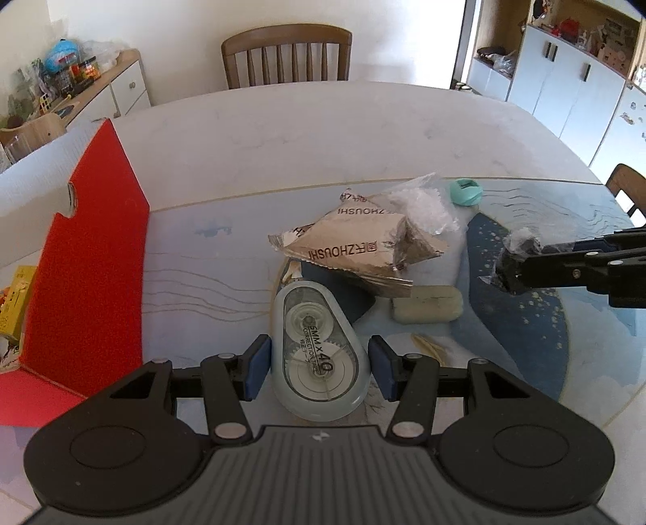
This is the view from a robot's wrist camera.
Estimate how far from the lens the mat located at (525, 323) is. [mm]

The mat located at (525, 323) sits about 198 mm away.

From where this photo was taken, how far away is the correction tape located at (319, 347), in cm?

Close to 14.5 cm.

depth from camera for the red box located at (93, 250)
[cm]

Maybe 14.7 cm.

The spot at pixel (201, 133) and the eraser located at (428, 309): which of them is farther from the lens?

Probably the spot at pixel (201, 133).

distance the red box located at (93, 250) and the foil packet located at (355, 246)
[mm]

They're about 164 mm apart.

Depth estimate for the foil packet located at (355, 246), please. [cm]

It's 18.3 cm away.

